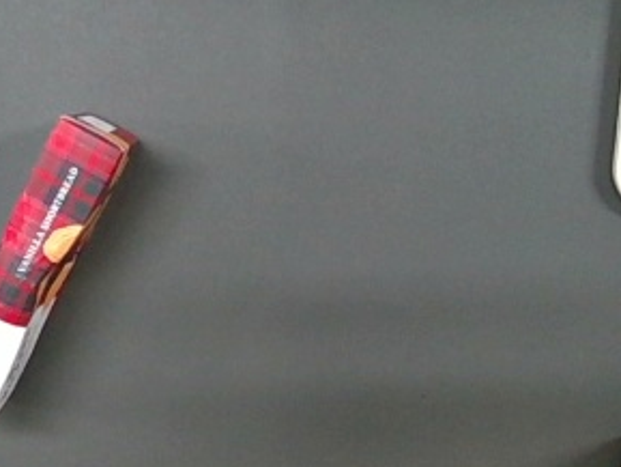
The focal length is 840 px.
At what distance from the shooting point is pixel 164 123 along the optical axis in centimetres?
54.1

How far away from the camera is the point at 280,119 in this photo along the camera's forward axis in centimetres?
55.3

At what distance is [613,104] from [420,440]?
26.2 centimetres

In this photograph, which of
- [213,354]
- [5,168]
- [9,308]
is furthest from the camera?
[213,354]

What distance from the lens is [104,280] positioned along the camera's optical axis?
0.551m

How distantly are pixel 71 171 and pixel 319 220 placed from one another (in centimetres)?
18.0

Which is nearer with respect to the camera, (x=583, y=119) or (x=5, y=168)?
(x=5, y=168)

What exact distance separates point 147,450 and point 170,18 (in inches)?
11.61

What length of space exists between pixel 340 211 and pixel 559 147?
5.98 inches

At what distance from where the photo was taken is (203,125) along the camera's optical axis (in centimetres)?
54.5

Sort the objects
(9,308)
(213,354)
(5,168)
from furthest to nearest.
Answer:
(213,354) → (5,168) → (9,308)

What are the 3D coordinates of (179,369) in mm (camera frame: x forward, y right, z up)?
(567, -91, -94)

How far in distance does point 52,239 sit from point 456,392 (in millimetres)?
305

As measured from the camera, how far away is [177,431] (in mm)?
574

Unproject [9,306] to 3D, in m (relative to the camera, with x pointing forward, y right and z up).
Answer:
(0.456, -0.171, -0.042)

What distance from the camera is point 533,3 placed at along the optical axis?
0.569 metres

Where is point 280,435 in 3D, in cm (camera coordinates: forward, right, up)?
(58.7, -2.2, -14.2)

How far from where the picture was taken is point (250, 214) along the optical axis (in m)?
0.559

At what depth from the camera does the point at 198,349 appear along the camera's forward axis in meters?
0.567

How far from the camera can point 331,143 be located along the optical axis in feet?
1.839

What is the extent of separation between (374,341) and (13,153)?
27.5cm

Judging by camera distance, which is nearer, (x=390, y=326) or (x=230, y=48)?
(x=230, y=48)

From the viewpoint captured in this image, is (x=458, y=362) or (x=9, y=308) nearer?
(x=9, y=308)
